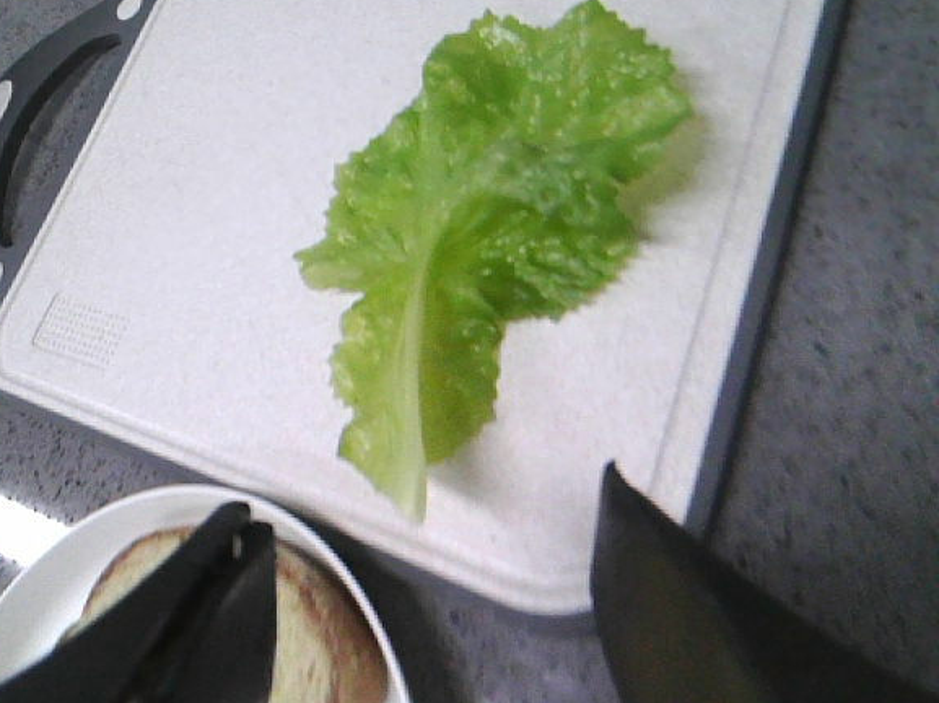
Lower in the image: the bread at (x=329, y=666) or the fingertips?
the bread at (x=329, y=666)
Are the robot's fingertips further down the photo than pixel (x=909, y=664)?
no
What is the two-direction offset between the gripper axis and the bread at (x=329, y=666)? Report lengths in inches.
left: 1.0 inches, down: 3.3 inches
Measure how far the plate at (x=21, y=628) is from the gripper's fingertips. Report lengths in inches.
8.6 inches
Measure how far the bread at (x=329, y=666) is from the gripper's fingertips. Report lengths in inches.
4.4 inches
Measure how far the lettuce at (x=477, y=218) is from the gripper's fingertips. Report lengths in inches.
5.6 inches
